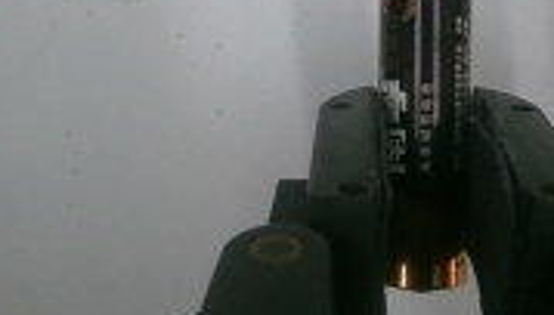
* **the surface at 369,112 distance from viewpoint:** 98 mm
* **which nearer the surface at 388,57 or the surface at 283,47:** The surface at 388,57
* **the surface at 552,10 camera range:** 131 mm
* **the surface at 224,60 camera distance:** 142 mm
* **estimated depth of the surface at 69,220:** 151 mm
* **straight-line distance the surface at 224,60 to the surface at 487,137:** 68 mm
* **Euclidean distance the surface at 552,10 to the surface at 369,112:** 59 mm
